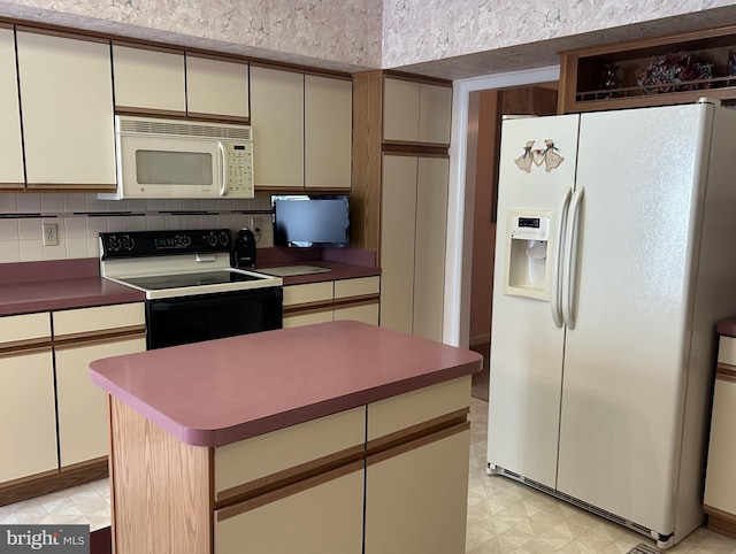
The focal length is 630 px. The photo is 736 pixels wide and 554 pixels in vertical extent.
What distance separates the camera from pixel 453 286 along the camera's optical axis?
173 inches

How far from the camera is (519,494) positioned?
9.53 feet

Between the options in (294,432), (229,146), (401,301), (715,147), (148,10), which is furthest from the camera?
(401,301)

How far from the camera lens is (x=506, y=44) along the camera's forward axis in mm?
3145

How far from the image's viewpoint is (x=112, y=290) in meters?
3.00

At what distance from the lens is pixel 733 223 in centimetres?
253

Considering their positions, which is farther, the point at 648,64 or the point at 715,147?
the point at 648,64

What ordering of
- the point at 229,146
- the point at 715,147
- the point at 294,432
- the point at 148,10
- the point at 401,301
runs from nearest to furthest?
the point at 294,432
the point at 715,147
the point at 148,10
the point at 229,146
the point at 401,301

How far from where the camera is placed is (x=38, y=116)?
2.85 metres

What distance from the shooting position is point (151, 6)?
9.52ft

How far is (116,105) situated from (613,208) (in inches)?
92.1

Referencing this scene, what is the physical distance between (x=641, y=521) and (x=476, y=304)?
3.20m

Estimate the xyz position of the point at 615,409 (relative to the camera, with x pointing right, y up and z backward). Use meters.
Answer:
(1.01, -0.54, -2.58)

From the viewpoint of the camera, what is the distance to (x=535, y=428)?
2861mm

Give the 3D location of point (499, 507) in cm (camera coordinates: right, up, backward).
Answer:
(58, -102, -279)

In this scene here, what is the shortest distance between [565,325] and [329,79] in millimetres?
2166

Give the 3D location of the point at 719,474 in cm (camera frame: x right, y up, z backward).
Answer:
(141, -79, -254)

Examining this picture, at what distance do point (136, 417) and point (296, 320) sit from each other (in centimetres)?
195

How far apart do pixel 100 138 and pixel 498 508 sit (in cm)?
253

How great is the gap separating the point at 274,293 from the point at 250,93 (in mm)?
1140

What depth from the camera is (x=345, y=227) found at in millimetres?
3967

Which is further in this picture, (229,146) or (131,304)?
(229,146)

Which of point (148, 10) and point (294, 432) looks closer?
point (294, 432)
